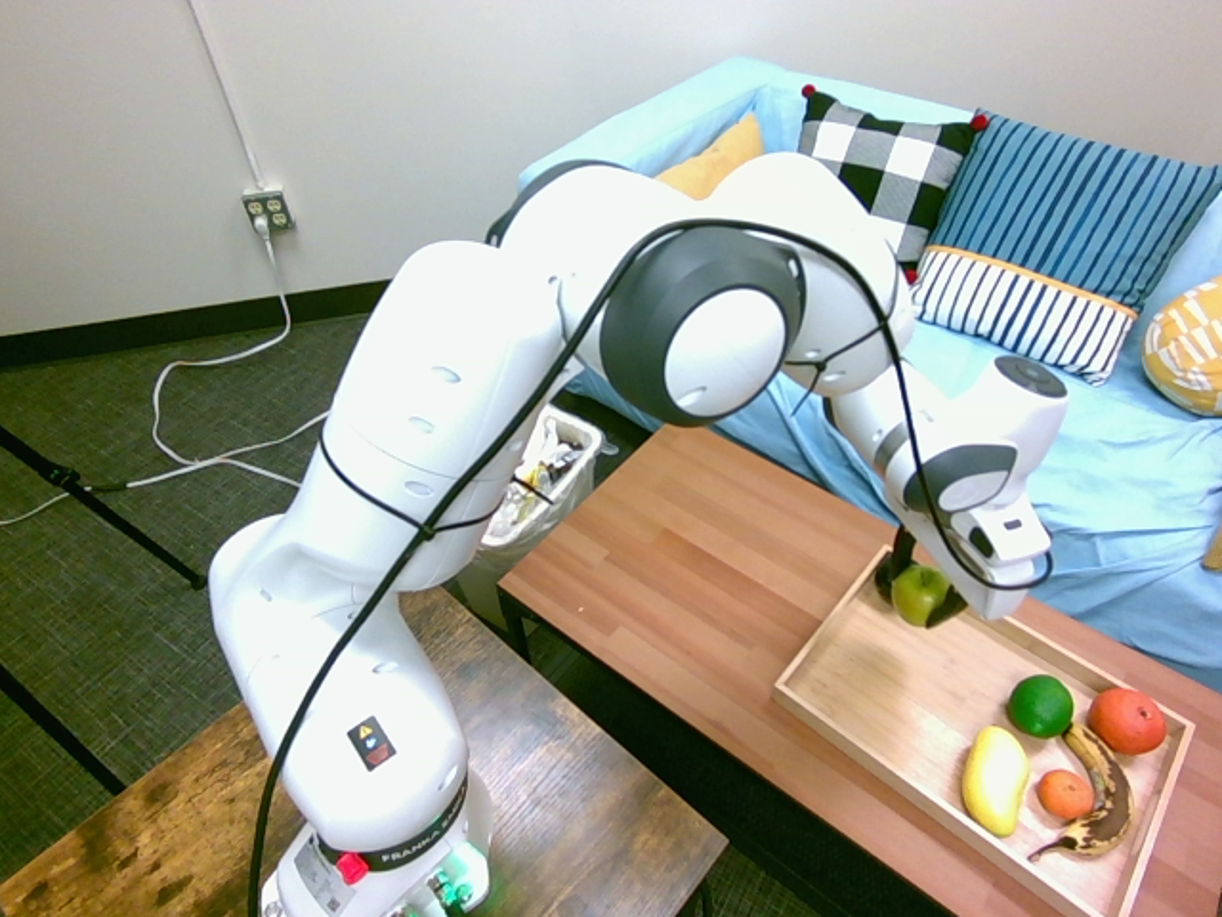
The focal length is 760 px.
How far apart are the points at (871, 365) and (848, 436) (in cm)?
23.8
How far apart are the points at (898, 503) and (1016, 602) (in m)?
0.17
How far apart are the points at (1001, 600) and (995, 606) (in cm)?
1.0
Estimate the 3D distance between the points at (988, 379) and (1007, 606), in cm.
24.1
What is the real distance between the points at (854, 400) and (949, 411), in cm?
8.9
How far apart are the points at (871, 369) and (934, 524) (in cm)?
38.1
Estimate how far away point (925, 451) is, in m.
0.67
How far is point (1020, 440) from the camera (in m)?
0.68
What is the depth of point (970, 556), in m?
0.79
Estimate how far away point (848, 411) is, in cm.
74.1
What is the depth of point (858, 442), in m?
0.74
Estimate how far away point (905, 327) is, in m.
0.52
